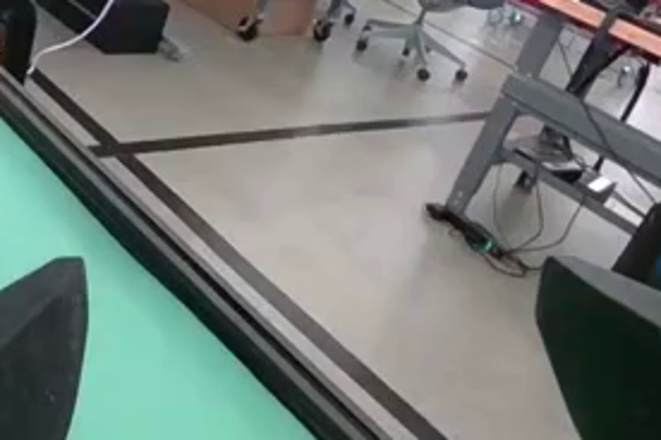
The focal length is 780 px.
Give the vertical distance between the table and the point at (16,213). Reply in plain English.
Its height is 0.0 cm.
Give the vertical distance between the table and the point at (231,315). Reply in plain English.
Its height is 1.8 cm.
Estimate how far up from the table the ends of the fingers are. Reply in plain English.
I'd estimate 18.7 cm.
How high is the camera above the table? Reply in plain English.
The camera is at 24.7 cm.
